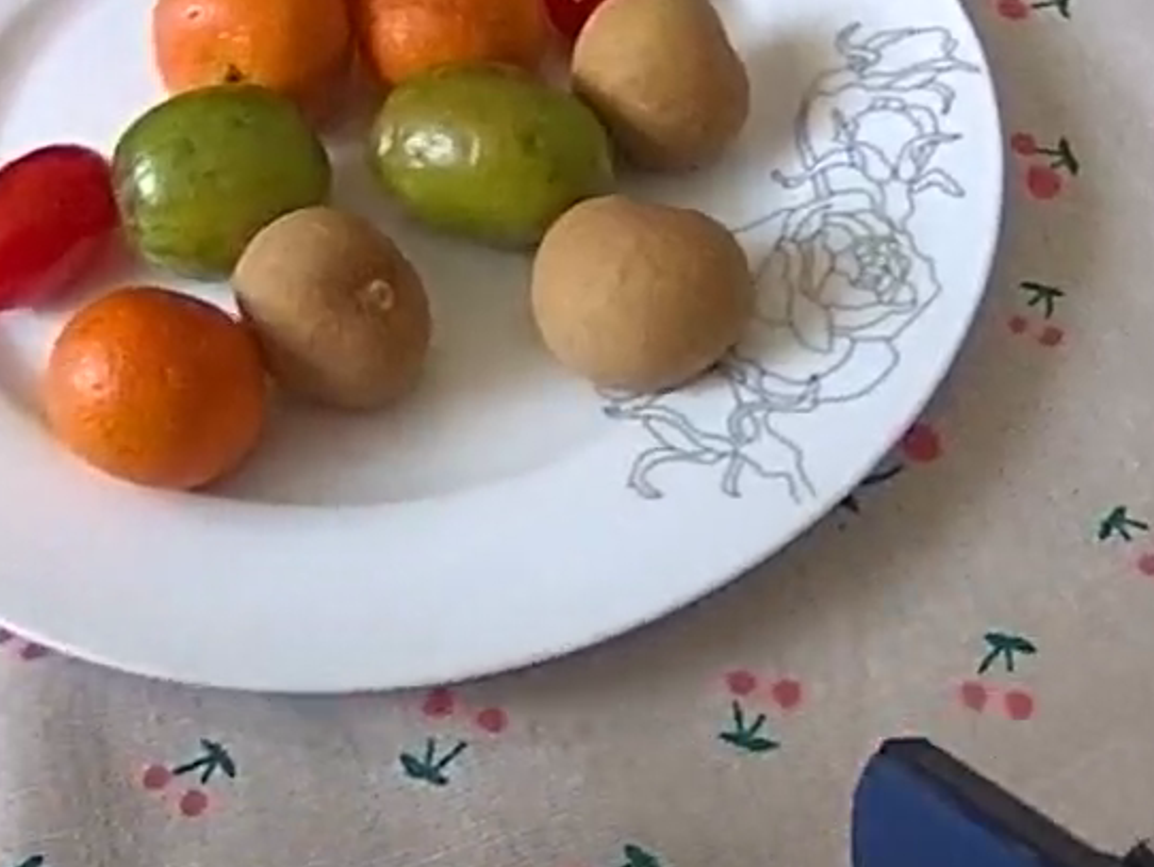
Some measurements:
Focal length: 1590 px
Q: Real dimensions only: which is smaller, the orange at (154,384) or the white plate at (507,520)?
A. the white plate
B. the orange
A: B
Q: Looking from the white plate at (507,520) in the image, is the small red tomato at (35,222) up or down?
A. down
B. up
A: B
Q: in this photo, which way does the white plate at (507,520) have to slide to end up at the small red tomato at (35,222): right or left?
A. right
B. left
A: B
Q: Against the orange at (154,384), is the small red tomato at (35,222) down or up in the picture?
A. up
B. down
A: A
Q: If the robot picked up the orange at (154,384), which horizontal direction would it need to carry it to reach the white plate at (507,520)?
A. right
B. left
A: A
